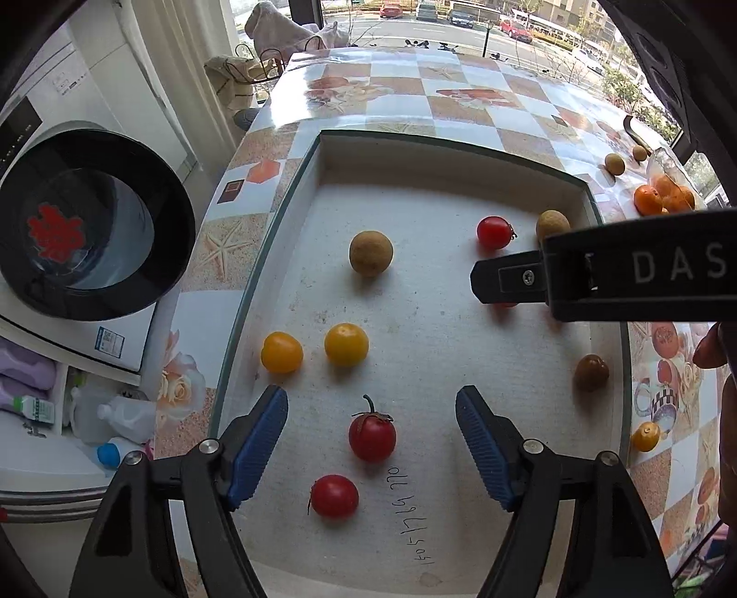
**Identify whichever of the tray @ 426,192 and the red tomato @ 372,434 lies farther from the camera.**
The tray.

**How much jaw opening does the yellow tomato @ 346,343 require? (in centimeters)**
2.1 centimeters.

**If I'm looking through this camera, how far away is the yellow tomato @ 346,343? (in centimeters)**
13.2 centimeters.

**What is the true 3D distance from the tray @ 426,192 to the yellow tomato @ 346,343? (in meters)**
0.126 meters.

